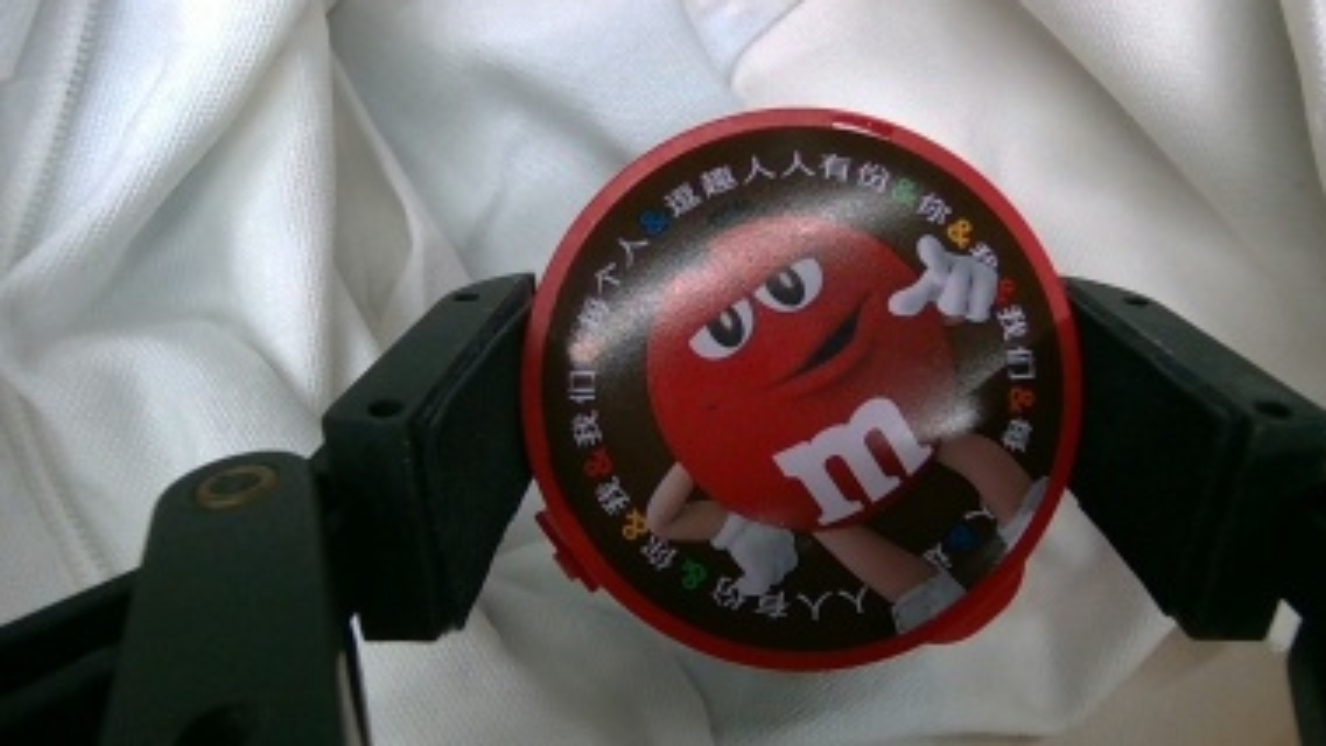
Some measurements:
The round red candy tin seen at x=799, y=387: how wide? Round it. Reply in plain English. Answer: The round red candy tin seen at x=799, y=387: about 6 cm.
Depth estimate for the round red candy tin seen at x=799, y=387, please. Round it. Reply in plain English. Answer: The camera is 7 cm from the round red candy tin seen at x=799, y=387.
